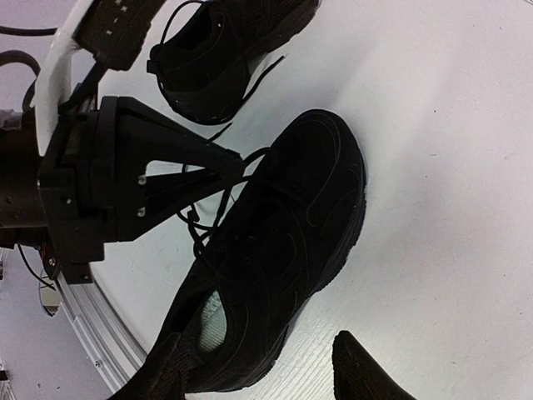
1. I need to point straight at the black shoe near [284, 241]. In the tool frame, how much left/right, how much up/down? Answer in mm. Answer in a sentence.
It's 15 millimetres to the right and 29 millimetres down in the gripper's frame.
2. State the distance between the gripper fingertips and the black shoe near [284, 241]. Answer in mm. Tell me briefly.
About 112 millimetres.
